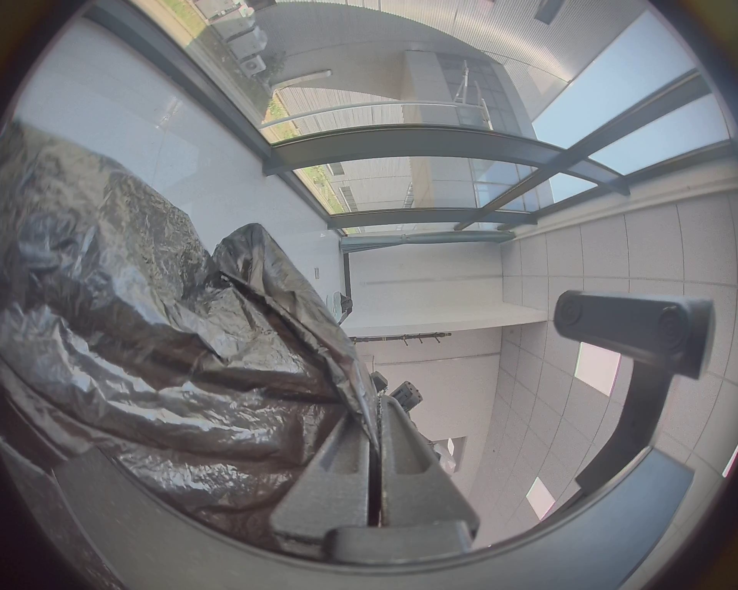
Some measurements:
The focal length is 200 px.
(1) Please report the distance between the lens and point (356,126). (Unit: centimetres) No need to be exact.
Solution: 89cm
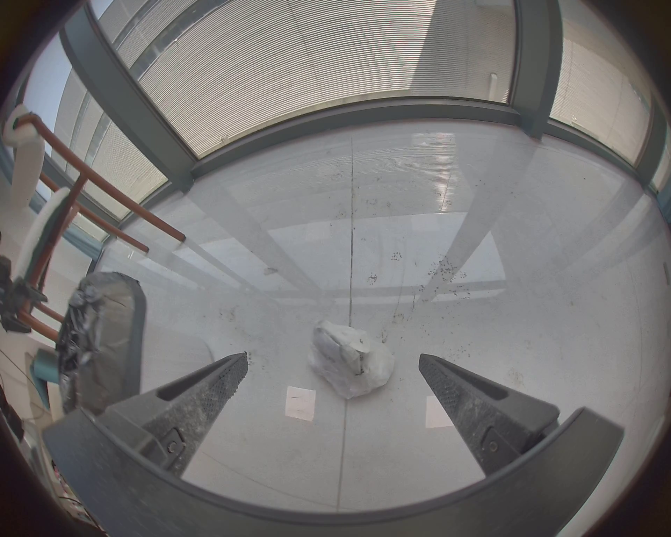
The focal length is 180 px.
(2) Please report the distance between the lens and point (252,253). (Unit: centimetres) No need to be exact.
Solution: 38cm
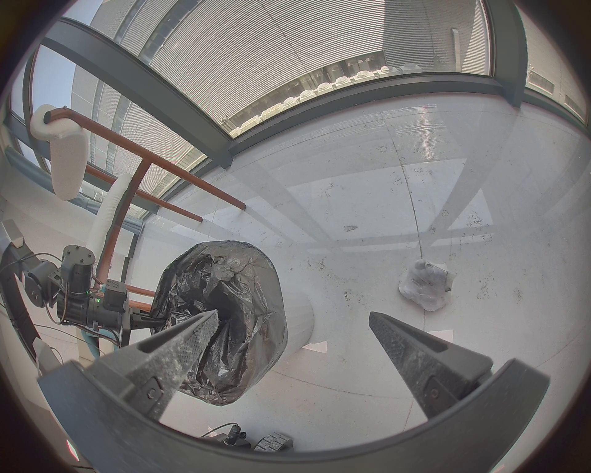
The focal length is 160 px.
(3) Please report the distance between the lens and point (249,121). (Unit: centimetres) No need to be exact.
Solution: 72cm
